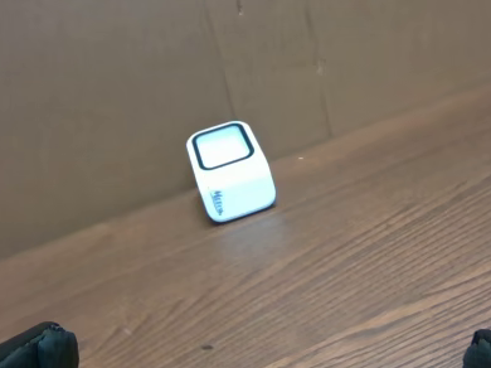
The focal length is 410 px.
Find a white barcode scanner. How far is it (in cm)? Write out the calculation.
Location: (228, 158)
Endpoints: (197, 181), (265, 159)
Span in pixels = √((265 - 197)² + (181 - 159)²) = 71 px
Physical span ≈ 8.7 cm
Depth = focal length · physical span / span in pixels = 410 · 8.7 / 71 = 50.2 cm
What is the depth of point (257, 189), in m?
0.504
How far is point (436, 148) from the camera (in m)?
0.553
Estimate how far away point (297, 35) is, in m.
0.599
